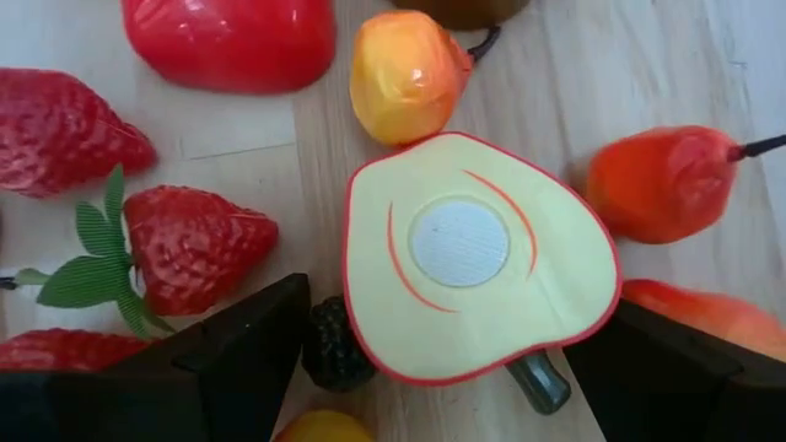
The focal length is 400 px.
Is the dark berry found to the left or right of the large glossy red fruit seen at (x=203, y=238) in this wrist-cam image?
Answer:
Right.
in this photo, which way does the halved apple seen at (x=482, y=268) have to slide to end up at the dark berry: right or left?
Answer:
Left.
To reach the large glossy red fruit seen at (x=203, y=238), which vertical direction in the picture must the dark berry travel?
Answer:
Up.
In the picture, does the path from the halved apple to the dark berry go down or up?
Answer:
Down.
